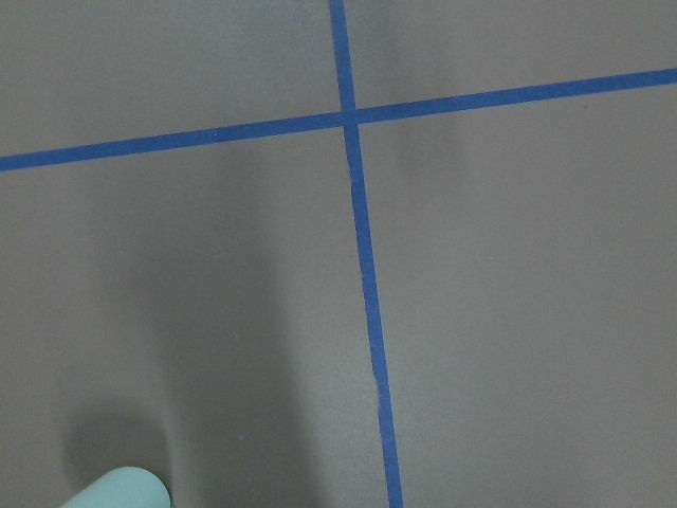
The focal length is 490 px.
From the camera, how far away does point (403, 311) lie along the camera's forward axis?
0.341m

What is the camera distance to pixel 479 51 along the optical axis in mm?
331

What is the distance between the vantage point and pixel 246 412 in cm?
34.6

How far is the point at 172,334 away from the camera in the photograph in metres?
0.344

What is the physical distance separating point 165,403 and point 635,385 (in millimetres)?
332

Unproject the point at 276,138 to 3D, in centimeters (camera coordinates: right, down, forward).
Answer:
(-4.3, -7.9, 33.6)

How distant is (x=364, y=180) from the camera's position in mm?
337

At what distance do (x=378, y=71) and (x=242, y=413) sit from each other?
0.840 feet

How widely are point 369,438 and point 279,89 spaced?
9.92 inches

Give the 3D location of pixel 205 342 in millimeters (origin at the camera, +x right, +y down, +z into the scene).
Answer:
(-94, 64, 344)

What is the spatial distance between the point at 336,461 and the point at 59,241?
9.83 inches

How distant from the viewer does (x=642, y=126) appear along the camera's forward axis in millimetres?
332

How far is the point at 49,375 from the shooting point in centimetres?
34.6

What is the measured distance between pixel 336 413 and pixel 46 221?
9.62 inches

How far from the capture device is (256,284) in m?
0.342

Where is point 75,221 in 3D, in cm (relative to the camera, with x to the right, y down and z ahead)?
(-18.4, -2.1, 34.1)

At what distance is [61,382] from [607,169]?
0.410 meters

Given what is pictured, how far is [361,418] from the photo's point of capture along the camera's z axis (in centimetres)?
34.6
